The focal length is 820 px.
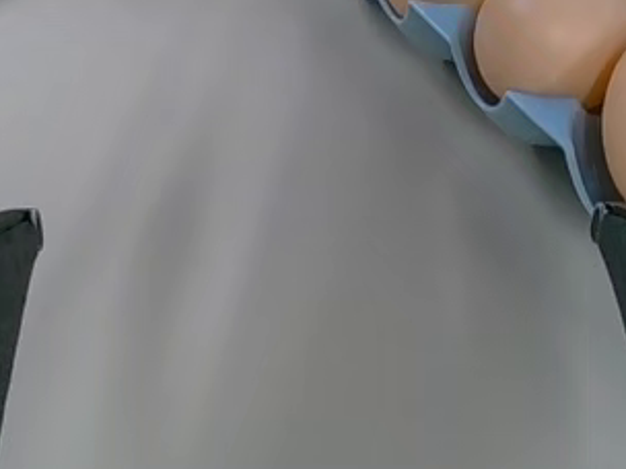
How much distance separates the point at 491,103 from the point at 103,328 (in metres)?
0.114

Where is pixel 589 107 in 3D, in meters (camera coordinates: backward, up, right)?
(-0.198, 0.031, 0.067)

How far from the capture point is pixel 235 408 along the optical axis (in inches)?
7.18

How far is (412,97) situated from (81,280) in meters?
0.110

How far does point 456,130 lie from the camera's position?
0.235 meters

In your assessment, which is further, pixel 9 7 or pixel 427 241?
pixel 9 7

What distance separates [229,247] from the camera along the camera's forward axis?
0.694ft

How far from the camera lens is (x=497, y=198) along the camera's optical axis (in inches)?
8.54

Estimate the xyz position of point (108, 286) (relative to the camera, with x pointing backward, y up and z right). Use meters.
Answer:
(-0.207, -0.013, -0.052)

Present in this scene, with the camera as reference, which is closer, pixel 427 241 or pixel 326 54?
pixel 427 241

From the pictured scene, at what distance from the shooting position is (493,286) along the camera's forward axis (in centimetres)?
19.9

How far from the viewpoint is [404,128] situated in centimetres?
23.6

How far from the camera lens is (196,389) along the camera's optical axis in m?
0.186

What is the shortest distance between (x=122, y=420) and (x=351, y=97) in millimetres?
118

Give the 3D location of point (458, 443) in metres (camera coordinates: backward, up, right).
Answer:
(-0.173, -0.043, 0.030)

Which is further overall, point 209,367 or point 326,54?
point 326,54

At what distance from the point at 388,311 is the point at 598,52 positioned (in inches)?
3.12

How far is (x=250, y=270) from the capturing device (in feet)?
0.678

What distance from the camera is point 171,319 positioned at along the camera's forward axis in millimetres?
199

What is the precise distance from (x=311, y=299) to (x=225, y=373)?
2.8cm

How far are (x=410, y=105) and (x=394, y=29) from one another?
0.128 ft
